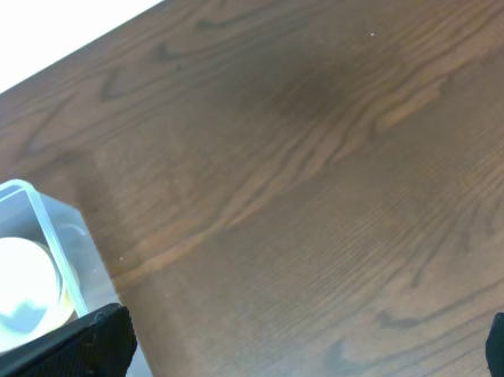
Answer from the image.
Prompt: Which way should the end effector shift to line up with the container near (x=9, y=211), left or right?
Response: Left

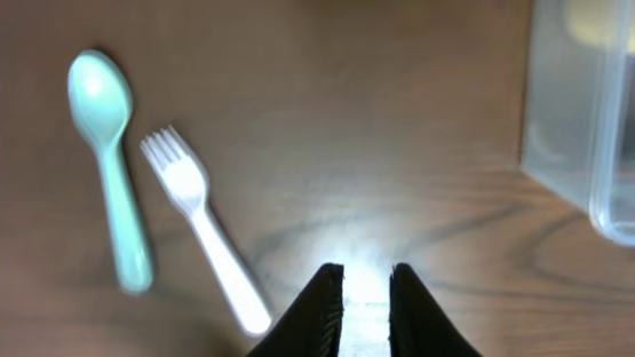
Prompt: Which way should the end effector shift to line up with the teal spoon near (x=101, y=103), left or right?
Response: Left

